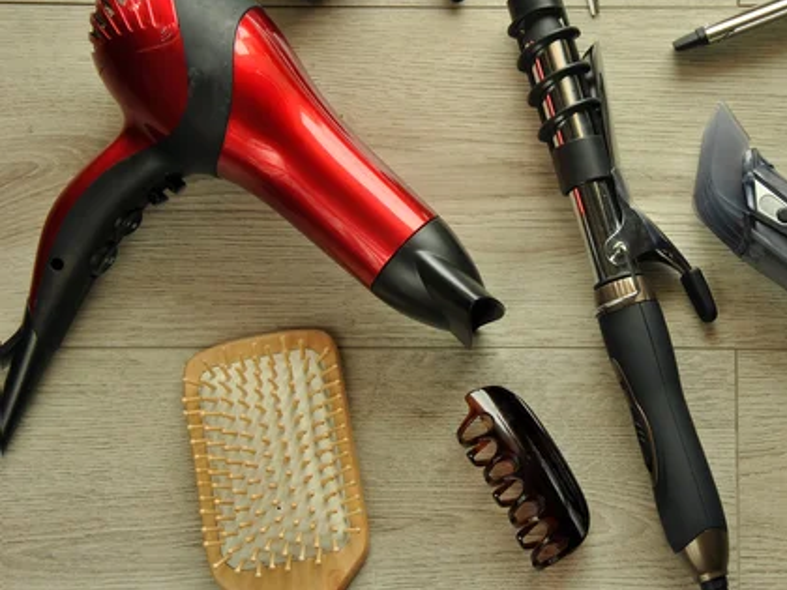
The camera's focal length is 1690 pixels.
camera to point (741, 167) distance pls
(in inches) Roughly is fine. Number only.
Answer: 31
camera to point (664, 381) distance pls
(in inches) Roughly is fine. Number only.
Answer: 30
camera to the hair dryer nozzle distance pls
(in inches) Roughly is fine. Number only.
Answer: 29
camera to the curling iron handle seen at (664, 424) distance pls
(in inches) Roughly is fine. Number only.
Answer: 30
